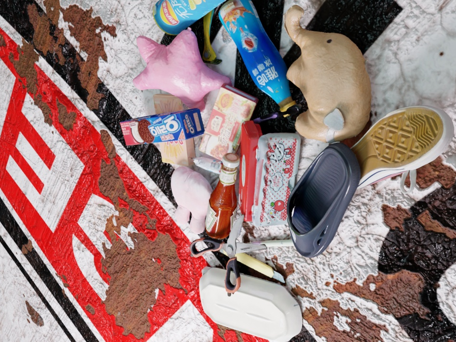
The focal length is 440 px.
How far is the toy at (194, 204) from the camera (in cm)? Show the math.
Opposite edges: (192, 169), (193, 233)
Physical size parallel to the image plane: about 14.3 cm
Size in pixels = sqrt((193 - 192)^2 + (233 - 169)^2) = 64 px
Distance from the camera = focal length * physical size / size in pixels = 440 * 14.3 / 64 = 98.3 cm
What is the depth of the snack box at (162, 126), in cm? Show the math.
Opposite edges: (122, 134), (202, 122)
Physical size parallel to the image plane: about 17.1 cm
Size in pixels = sqrt((202 - 122)^2 + (134 - 122)^2) = 81 px
Distance from the camera = focal length * physical size / size in pixels = 440 * 17.1 / 81 = 92.9 cm
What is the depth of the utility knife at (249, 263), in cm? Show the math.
Opposite edges: (221, 249), (285, 281)
Physical size parallel to the image plane: about 16.0 cm
Size in pixels = sqrt((285 - 221)^2 + (281 - 249)^2) = 72 px
Distance from the camera = focal length * physical size / size in pixels = 440 * 16.0 / 72 = 97.8 cm
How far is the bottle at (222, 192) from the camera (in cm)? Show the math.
Opposite edges: (232, 152), (216, 239)
Physical size parallel to the image plane: about 18.3 cm
Size in pixels = sqrt((232 - 216)^2 + (239 - 152)^2) = 88 px
Distance from the camera = focal length * physical size / size in pixels = 440 * 18.3 / 88 = 91.5 cm
